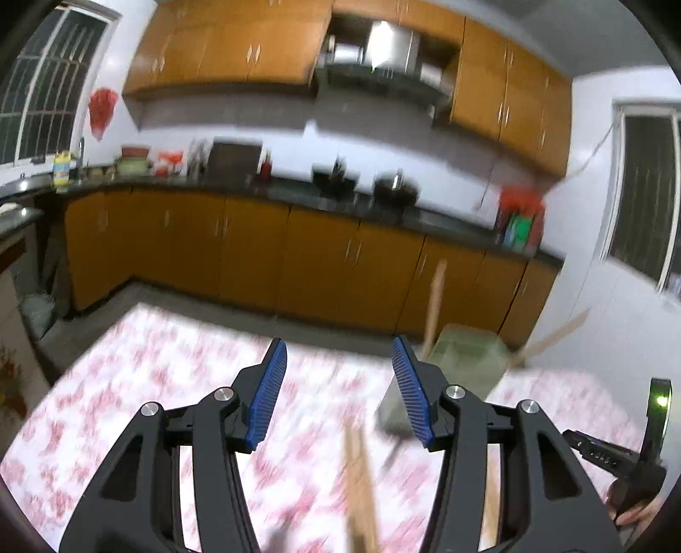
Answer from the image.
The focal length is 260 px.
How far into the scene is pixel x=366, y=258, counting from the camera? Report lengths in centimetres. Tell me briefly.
Roughly 144.3 cm from the viewpoint.

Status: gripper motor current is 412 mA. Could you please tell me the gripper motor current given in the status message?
412 mA.

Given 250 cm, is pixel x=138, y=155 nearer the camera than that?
Yes.

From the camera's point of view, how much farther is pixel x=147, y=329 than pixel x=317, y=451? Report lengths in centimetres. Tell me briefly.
10.2 cm, approximately.

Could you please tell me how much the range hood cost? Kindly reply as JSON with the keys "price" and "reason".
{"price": null, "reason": "I can't tell what it cost from a photo."}

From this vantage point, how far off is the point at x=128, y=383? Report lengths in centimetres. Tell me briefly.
I'd estimate 25.7 cm.

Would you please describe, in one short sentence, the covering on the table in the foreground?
The table has a white covering with a pink floral pattern.

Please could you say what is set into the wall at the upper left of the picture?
A window with bars.

